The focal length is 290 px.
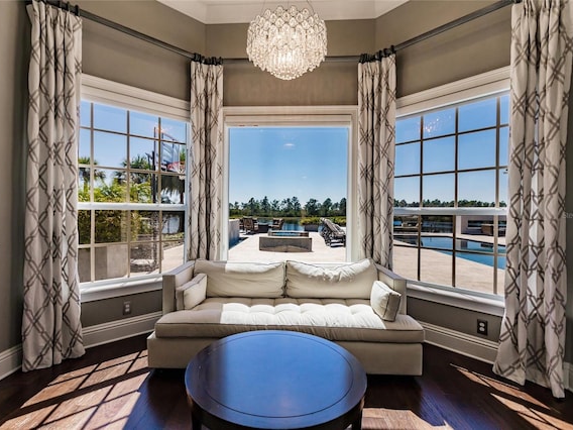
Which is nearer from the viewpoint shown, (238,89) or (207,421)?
(207,421)

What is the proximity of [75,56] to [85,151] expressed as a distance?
0.79 metres

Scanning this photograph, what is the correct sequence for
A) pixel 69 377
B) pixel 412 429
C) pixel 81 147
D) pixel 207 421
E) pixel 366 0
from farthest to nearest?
pixel 366 0 → pixel 81 147 → pixel 69 377 → pixel 412 429 → pixel 207 421

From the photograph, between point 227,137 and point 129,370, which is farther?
point 227,137

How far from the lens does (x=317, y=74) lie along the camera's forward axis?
318 cm

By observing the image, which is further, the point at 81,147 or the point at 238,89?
the point at 238,89

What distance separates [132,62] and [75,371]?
9.02 ft

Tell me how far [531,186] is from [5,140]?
391 centimetres

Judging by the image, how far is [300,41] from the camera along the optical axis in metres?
2.02

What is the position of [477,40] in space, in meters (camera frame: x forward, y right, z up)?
(2.57, 1.63, 1.49)

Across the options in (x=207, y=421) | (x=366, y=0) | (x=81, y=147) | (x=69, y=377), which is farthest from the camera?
(x=366, y=0)

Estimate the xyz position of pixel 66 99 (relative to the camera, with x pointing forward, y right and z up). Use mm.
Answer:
(2288, -1789, 935)

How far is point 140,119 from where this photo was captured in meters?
2.90

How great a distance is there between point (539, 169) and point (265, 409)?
7.88ft

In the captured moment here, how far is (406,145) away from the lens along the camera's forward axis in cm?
311

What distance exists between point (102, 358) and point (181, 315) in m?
0.87

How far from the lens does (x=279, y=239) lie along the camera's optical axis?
3491mm

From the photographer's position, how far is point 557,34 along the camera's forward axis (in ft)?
6.83

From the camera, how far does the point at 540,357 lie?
7.21ft

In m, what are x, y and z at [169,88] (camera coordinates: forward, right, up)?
(3.01, -1.23, 1.33)

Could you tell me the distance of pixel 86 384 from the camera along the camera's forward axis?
2009 mm

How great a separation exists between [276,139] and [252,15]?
133 cm

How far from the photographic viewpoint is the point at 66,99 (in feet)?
7.51
